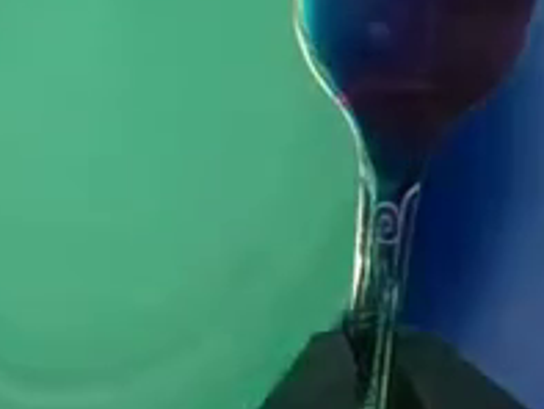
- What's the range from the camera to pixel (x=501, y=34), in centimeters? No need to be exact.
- ~10 cm
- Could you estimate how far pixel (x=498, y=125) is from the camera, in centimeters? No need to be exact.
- ~21 cm
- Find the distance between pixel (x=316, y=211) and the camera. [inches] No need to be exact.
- ~8 in
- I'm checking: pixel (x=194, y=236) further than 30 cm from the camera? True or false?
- false
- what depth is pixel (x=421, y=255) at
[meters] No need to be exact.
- ~0.21 m
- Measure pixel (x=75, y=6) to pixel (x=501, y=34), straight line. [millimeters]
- ~200 mm
